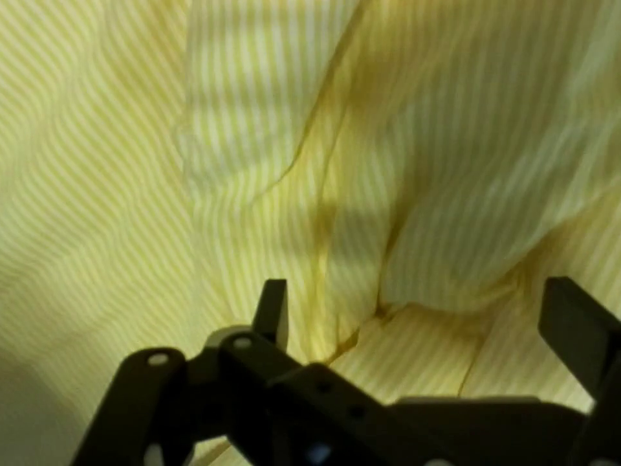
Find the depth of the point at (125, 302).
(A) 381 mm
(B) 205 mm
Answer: (A) 381 mm
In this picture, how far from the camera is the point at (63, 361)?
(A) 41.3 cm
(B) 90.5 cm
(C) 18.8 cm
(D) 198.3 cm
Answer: (A) 41.3 cm
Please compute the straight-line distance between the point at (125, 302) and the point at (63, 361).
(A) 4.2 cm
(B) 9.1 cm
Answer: (B) 9.1 cm
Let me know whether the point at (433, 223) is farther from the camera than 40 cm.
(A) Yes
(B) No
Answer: (B) No
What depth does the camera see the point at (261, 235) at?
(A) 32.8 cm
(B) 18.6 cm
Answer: (A) 32.8 cm
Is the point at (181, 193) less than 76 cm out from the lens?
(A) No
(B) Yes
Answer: (B) Yes
